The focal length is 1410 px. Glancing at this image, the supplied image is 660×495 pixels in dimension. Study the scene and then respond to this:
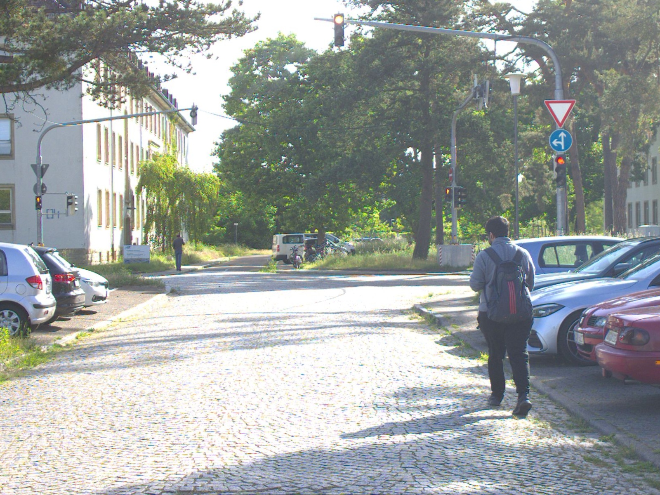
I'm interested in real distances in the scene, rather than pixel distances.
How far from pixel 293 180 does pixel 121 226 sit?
32.4ft

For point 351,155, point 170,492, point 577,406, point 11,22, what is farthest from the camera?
point 351,155

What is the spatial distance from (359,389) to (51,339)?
8.82 meters

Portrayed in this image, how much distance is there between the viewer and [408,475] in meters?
9.20

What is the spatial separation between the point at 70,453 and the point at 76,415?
209 cm

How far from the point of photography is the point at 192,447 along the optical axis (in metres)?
10.1

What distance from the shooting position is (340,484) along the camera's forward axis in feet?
28.9

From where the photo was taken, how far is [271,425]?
11.3m

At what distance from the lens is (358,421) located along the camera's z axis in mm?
11628

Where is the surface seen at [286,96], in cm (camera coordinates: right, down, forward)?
(-245, -837, 7905)

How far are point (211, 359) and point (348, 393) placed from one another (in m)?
4.16

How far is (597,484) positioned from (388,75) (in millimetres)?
54880

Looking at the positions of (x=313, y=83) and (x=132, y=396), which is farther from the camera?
(x=313, y=83)

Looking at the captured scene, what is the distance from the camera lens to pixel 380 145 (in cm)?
6725

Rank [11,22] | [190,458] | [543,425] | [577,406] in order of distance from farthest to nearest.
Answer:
[11,22]
[577,406]
[543,425]
[190,458]

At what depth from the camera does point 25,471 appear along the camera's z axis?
934 cm

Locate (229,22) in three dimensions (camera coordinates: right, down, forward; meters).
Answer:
(-2.88, -6.44, 40.56)

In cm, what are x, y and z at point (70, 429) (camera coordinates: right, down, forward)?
(-208, 145, 1130)

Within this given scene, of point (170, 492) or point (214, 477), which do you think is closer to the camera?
point (170, 492)

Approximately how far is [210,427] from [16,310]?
1059 centimetres

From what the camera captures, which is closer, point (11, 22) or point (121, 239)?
point (11, 22)

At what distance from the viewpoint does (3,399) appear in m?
13.7

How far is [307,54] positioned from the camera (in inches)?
3105
